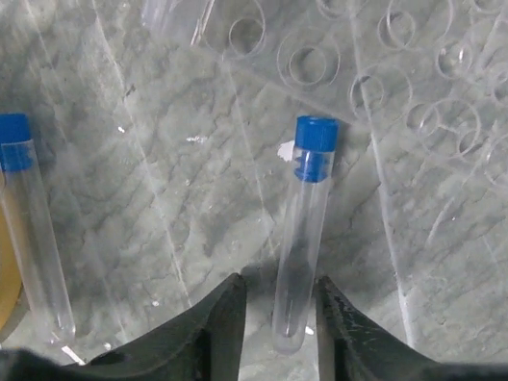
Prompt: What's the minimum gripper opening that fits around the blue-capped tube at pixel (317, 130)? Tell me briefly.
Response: Looks like 1.3 centimeters.

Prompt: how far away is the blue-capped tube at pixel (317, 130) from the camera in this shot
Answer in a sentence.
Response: I'd estimate 12.7 centimeters.

